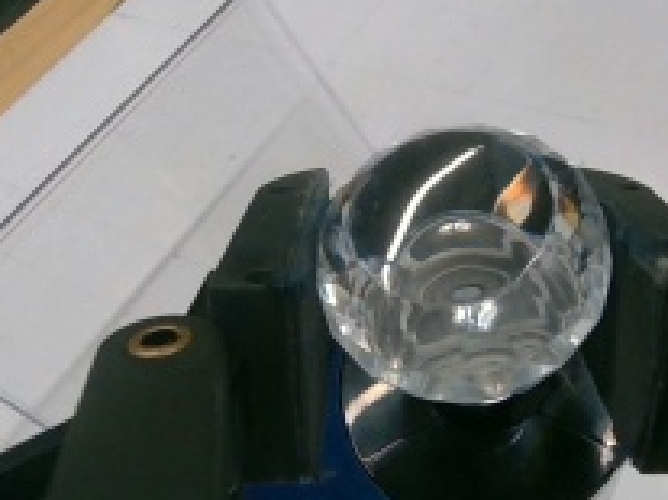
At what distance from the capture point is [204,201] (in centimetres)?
30.5

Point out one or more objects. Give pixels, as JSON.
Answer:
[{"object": "faceted clear knob", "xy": [463, 282]}]

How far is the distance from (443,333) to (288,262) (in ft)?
0.067

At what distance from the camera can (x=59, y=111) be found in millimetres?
369

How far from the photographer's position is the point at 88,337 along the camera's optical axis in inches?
10.77

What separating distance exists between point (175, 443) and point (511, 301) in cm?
4.2

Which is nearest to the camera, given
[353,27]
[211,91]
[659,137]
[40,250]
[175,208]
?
[40,250]

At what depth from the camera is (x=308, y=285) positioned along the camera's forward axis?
0.279 feet

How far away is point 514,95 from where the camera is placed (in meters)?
0.294

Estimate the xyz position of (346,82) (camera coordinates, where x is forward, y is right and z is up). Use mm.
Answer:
(326, 7, 77)

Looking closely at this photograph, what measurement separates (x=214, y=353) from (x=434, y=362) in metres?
0.026

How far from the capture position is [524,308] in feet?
0.271

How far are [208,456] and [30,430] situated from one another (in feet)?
0.734

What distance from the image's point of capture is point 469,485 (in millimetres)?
101

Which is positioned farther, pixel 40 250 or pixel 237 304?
pixel 40 250

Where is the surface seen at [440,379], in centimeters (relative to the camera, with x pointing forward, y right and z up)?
(8.5, 1.3, -1.6)

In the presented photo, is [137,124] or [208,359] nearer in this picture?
[208,359]

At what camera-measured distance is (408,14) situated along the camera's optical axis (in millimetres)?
345
